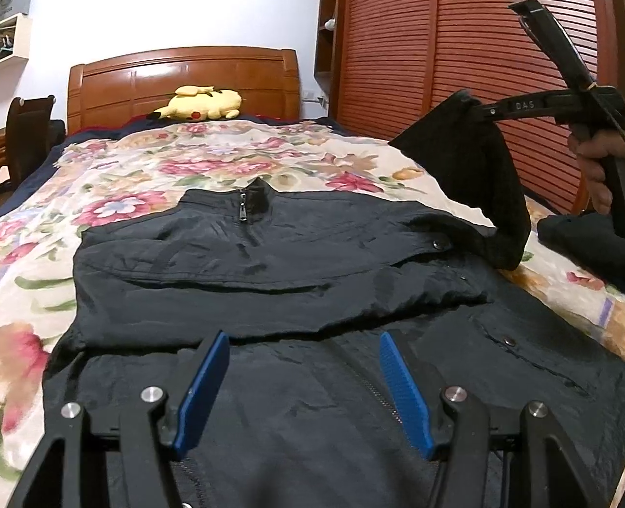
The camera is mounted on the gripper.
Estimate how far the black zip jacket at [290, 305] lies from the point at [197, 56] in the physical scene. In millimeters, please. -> 1805 millimeters
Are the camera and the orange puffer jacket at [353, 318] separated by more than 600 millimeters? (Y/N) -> can't see any orange puffer jacket
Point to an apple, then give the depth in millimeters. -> apple not visible
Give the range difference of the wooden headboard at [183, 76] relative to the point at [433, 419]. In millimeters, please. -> 1351 millimeters
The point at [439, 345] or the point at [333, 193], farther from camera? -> the point at [333, 193]
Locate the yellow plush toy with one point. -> [202, 103]
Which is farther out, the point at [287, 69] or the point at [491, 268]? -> the point at [287, 69]
